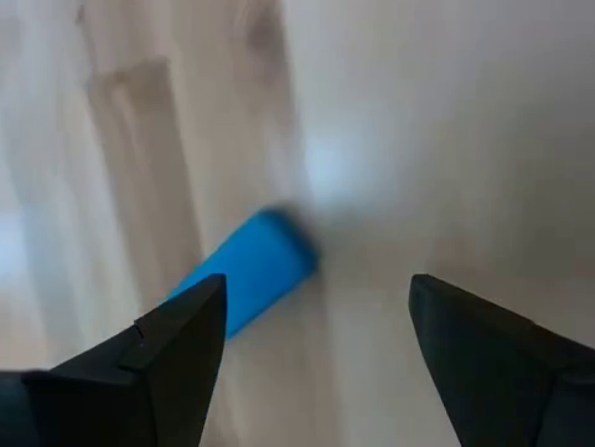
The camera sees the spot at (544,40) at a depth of 4.1 in.
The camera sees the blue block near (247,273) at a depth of 4.9 in.
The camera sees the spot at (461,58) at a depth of 4.3 in.
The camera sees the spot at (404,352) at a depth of 4.9 in.
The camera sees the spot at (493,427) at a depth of 2.9 in.
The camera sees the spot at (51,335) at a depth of 6.7 in.
